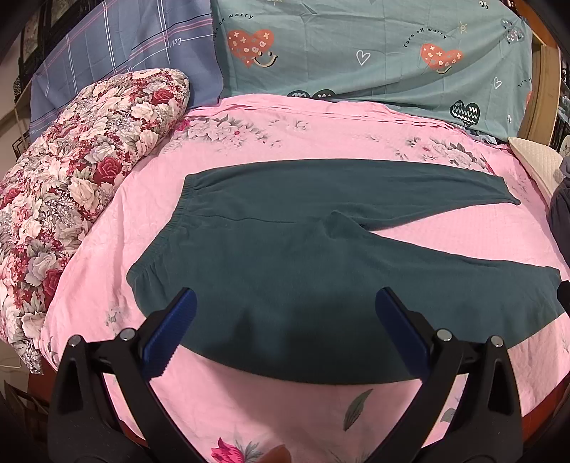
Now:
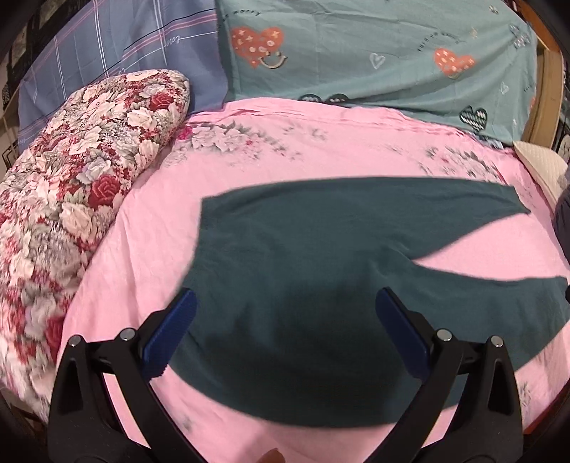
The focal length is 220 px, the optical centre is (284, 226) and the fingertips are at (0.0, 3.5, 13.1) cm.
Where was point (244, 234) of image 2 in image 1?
[218, 203]
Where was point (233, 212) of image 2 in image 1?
[211, 186]
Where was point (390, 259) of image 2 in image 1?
[343, 226]
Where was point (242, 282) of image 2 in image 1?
[207, 238]
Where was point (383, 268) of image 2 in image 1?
[336, 233]
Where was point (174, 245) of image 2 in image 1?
[159, 212]
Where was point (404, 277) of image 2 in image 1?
[358, 243]
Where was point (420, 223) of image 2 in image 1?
[385, 199]
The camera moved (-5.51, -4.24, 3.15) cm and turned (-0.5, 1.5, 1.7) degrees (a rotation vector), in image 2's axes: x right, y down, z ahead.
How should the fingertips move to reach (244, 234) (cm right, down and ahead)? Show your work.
In image 1: (218, 203)
Lens distortion: too large to triangulate
Estimated depth: about 26.3 cm
Right of the camera = (x - centre x) * depth / focal length = (244 - 284) * 26.3 / 220 = -4.8 cm
Down from the camera = (y - centre y) * depth / focal length = (234 - 226) * 26.3 / 220 = 1.0 cm
From the fingertips = (right, down, depth) - fingertips = (-4.8, 1.0, 26.3) - (0.0, 3.5, 13.1) = (-4.8, -2.5, 13.2) cm
Would the fingertips close on that exact spot? no
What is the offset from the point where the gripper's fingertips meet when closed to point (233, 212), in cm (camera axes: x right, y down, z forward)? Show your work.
In image 1: (211, 186)
Lens distortion: too large to triangulate
Estimated depth: about 28.9 cm
Right of the camera: about -6.9 cm
Down from the camera: about -1.9 cm
From the fingertips = (right, down, depth) - fingertips = (-6.9, -1.9, 28.9) - (0.0, 3.5, 13.1) = (-6.9, -5.4, 15.8) cm
Would the fingertips close on that exact spot? no
